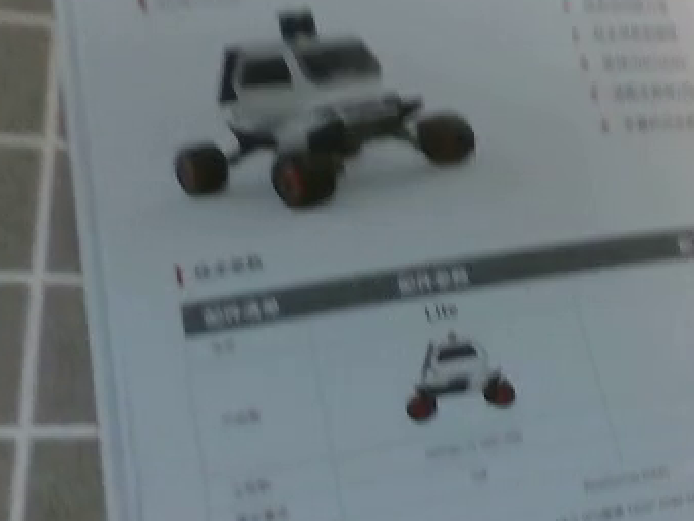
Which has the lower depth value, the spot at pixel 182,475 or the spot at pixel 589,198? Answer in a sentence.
Pretty sure it's the spot at pixel 182,475.

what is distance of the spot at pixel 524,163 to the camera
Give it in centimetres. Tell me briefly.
Somewhere near 35.8cm.

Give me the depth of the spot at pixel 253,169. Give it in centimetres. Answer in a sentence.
The spot at pixel 253,169 sits about 34.0cm away.

